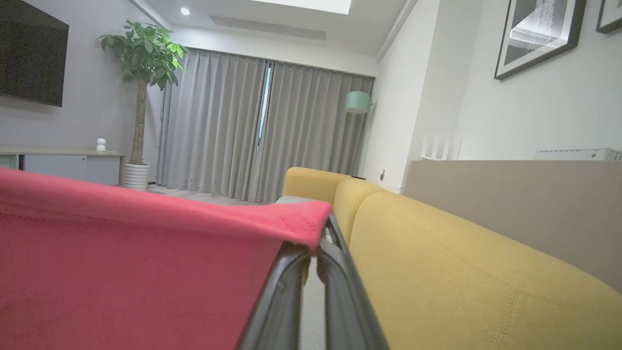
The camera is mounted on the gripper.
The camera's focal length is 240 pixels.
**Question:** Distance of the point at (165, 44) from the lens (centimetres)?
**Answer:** about 266.7 centimetres

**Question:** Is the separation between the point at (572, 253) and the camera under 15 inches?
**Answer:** nope

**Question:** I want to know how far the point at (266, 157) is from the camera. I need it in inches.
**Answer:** about 136.0 inches

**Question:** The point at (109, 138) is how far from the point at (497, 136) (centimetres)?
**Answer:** about 349.3 centimetres

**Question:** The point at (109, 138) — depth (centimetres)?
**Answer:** about 259.8 centimetres

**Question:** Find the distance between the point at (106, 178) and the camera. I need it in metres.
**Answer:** about 2.285 metres

